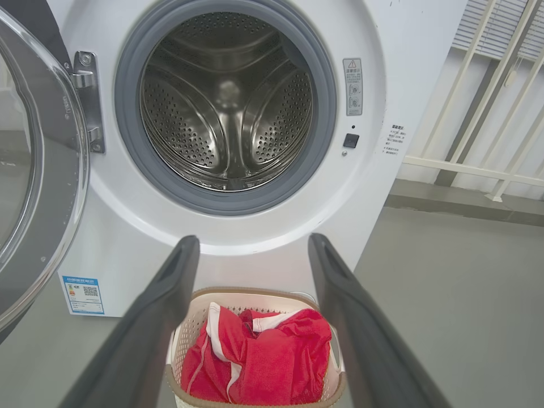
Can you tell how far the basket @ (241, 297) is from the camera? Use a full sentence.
In camera coordinates, the basket @ (241, 297) has a depth of 23.0 in.

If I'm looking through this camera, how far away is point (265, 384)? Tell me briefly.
In camera coordinates, point (265, 384) has a depth of 18.0 in.

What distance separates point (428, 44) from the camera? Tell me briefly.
The picture puts point (428, 44) at a depth of 16.3 in.

